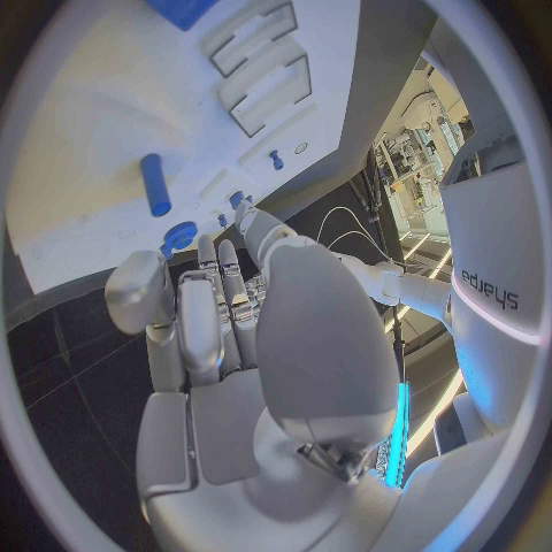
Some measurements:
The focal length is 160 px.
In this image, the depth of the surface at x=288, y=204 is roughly 50.0 centimeters.
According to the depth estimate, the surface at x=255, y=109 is 9.4 centimeters from the camera.
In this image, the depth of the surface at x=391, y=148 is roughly 212.1 centimeters.
